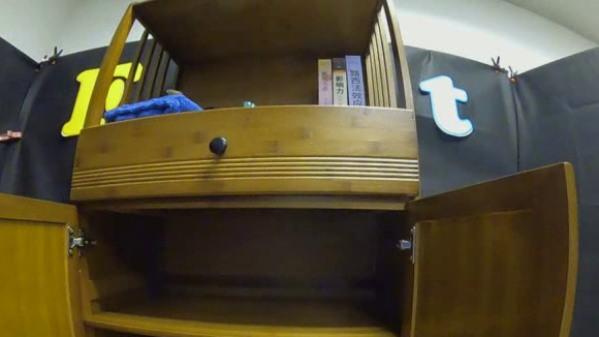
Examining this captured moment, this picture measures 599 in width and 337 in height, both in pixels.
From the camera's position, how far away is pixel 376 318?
21.40 inches

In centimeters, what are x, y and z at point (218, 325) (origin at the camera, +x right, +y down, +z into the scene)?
(-13.6, 28.3, 46.9)

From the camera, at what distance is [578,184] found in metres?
0.811

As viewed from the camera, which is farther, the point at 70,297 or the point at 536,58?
the point at 536,58

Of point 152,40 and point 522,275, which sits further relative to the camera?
point 152,40

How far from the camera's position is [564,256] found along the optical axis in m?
0.157

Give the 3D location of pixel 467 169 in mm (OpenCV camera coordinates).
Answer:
(594, -26, 1079)

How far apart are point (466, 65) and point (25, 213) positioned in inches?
59.57

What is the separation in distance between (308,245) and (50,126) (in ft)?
3.162

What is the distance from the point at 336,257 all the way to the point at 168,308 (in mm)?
444

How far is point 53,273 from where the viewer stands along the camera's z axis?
36.5cm

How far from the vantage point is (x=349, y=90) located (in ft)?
2.483

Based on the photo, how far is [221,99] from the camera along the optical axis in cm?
91.1

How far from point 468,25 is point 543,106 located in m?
0.618

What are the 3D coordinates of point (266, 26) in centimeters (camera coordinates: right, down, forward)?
(-8.2, -42.9, 79.3)

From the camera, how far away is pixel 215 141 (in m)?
0.453

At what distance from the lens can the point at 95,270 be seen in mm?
479

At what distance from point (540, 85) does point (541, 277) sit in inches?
51.12

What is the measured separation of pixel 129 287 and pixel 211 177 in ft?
1.232

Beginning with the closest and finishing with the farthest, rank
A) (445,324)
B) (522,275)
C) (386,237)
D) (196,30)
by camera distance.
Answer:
(522,275) → (445,324) → (386,237) → (196,30)

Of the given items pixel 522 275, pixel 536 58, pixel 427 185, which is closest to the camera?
pixel 522 275

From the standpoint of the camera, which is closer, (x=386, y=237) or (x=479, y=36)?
(x=386, y=237)

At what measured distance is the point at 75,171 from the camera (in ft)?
1.511
